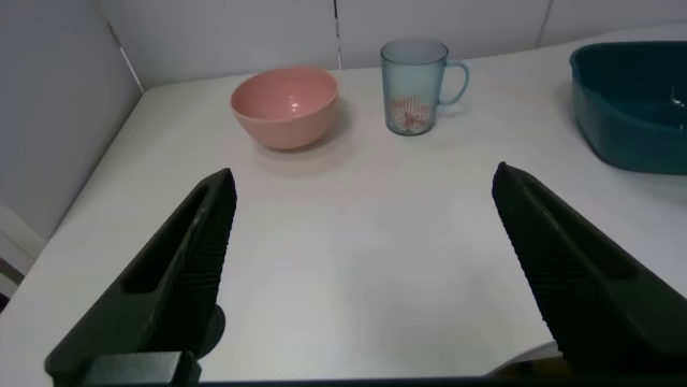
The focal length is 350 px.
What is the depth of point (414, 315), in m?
0.344
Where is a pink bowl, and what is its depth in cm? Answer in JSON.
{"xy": [284, 98], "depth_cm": 51.7}
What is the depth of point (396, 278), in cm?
36.9
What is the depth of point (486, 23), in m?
0.631
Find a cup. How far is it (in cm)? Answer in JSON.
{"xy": [404, 79], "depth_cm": 44.8}
